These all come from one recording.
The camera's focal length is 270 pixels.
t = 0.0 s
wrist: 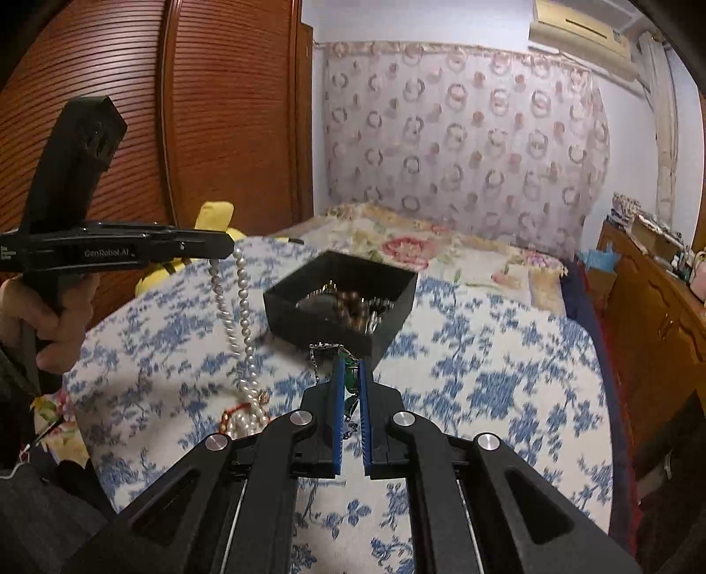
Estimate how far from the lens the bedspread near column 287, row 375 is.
Somewhere near 25.7 centimeters.
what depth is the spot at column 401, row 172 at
196.8 centimeters or so.
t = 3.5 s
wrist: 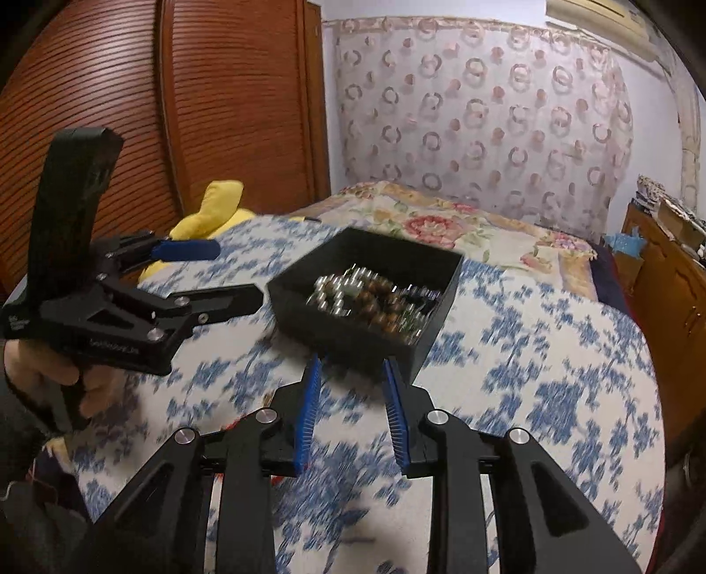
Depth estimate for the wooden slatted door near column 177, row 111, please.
I'd estimate 57.7 centimeters.
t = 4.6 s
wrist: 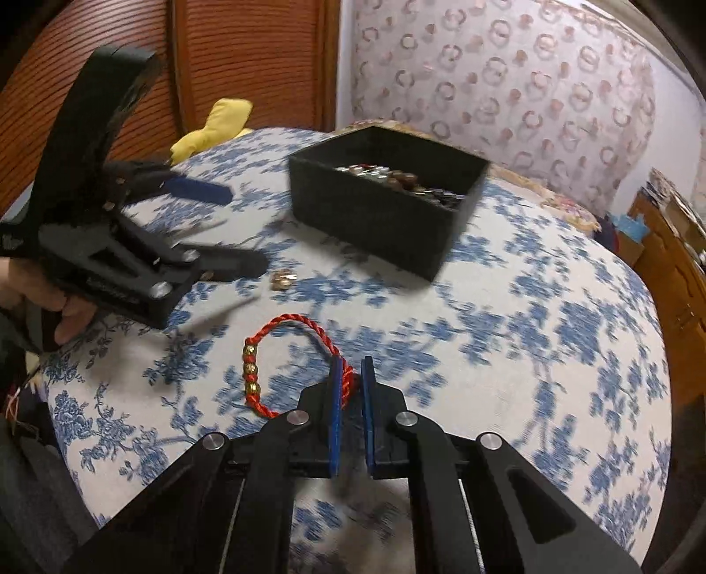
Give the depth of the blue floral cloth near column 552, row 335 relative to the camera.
It's 15.1 centimeters away.
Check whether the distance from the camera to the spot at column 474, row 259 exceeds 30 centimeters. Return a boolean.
false
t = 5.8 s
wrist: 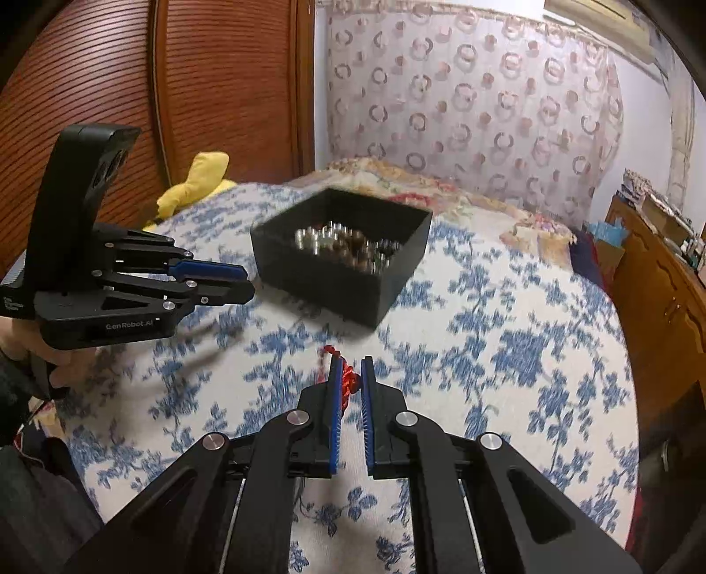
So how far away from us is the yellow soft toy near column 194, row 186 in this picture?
57.1 centimeters, roughly.
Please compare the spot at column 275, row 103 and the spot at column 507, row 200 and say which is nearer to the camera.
The nearer one is the spot at column 275, row 103.
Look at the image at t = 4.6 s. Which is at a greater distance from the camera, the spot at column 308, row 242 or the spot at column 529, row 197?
I'd go with the spot at column 529, row 197.
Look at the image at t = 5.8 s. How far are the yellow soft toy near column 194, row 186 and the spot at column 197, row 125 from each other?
Estimated: 37.4 centimeters.
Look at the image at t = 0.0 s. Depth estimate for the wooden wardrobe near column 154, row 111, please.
About 56.5 centimeters from the camera.
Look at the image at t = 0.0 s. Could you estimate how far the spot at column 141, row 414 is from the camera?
Close to 19.5 centimeters.
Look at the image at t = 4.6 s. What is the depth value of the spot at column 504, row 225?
Estimated at 23.4 centimeters.
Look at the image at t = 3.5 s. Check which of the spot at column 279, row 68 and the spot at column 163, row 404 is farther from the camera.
The spot at column 279, row 68 is the farther one.
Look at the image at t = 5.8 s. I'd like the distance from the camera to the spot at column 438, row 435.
Close to 6.9 centimeters.
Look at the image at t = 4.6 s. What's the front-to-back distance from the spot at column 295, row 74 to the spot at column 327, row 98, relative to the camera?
26.9 centimeters farther.
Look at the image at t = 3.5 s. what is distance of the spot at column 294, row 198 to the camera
Looks like 125.3 centimeters.
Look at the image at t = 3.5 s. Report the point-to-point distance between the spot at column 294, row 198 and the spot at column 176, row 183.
Close to 63.4 centimeters.
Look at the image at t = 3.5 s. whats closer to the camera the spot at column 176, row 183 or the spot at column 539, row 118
The spot at column 176, row 183.
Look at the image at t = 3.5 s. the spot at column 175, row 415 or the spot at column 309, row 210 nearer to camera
Looks like the spot at column 175, row 415.
